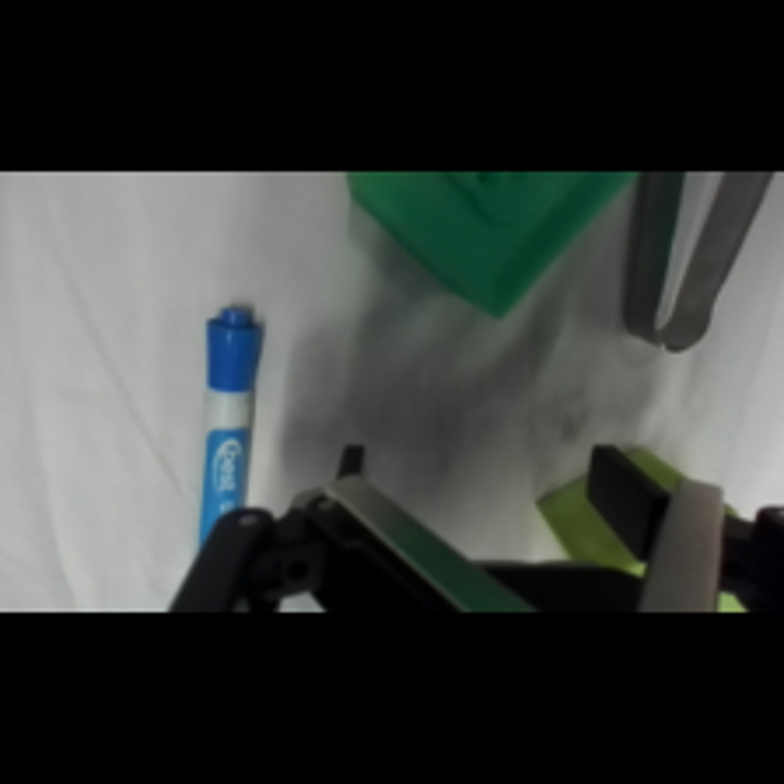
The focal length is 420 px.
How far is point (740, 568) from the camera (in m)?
0.102
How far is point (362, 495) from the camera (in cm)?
10.3
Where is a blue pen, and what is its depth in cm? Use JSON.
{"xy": [236, 341], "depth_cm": 15.1}
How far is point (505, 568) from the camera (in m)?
0.087
